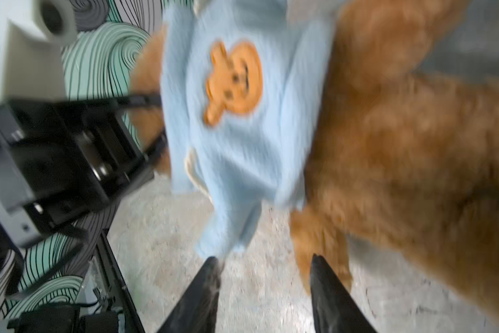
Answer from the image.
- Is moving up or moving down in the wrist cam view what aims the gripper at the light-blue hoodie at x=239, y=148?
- Up
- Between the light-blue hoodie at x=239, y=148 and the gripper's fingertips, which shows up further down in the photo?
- The gripper's fingertips
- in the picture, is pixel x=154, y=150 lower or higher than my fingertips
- Higher
